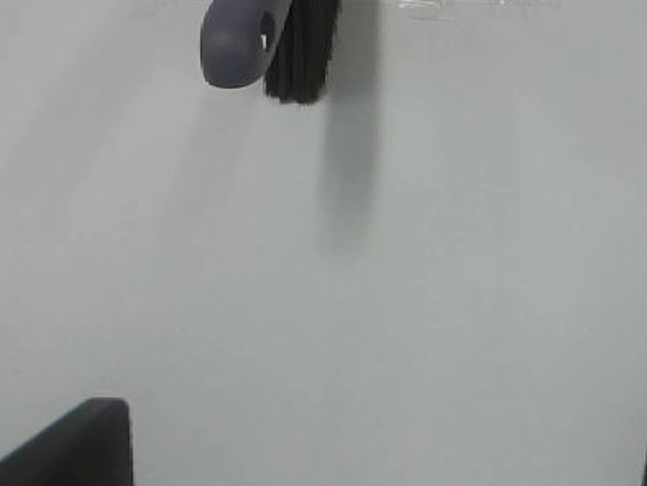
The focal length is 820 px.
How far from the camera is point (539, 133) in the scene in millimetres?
480

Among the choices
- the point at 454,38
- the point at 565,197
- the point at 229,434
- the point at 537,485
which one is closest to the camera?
the point at 537,485

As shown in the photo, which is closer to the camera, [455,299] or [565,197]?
[455,299]

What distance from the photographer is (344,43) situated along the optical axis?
549 mm

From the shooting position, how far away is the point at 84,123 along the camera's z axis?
51.8 cm

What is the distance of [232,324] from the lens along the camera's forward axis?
41.5cm

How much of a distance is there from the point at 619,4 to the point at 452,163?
7.50 inches

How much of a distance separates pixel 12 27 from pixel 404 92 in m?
0.278

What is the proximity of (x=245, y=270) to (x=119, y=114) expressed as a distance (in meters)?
0.153

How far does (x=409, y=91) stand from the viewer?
0.514 m

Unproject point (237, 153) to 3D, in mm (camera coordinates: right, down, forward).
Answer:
(-51, -53, 492)

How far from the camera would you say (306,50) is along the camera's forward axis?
0.495m

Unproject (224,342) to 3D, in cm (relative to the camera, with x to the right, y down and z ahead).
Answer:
(-4.9, 4.9, 40.9)

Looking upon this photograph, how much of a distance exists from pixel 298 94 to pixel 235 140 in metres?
0.051

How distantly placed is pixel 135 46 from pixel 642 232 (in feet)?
1.143

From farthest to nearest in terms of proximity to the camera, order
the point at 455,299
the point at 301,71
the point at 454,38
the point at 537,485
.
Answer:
1. the point at 454,38
2. the point at 301,71
3. the point at 455,299
4. the point at 537,485

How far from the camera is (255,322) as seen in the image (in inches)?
16.31

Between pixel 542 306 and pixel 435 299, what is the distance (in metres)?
0.053

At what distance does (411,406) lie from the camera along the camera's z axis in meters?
0.377

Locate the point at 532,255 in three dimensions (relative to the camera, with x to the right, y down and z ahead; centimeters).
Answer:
(11.0, 0.6, 42.5)

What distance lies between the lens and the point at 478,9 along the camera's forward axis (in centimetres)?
56.1

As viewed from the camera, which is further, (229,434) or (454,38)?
(454,38)

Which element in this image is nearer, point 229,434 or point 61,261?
point 229,434
